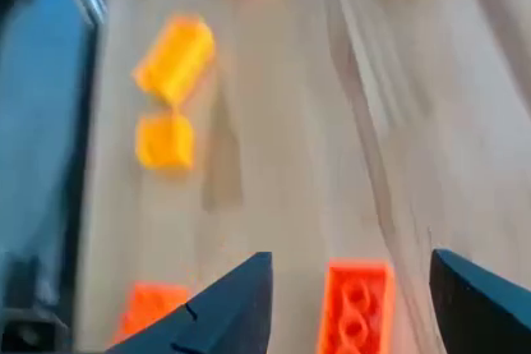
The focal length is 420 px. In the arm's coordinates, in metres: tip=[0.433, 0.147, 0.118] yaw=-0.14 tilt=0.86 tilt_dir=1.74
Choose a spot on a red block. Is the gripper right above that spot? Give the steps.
Red block: at (354, 331)
Where the gripper would land: (415, 329)
Offset right in the picture ≈ -0.027 m
Offset up in the picture ≈ -0.002 m
Picture right, in the arm's axes = (cos(yaw), sin(yaw)) = (cos(-0.14), sin(-0.14)) = (0.990, -0.140)
Picture up, in the arm's axes = (-sin(yaw), cos(yaw)) = (0.140, 0.990)
Move = offset right * picture right + offset up * picture up = -0.027 * (0.990, -0.140) + (-0.002) * (0.140, 0.990) = (-0.027, 0.002) m
Target = tip + move = (0.433, 0.147) + (-0.027, 0.002) = (0.406, 0.149) m
Length of the move = sqrt((-0.027)^2 + 0.002^2) = 0.027 m
Lined up (within 0.02 m)? 0.027 >= 0.02, so no
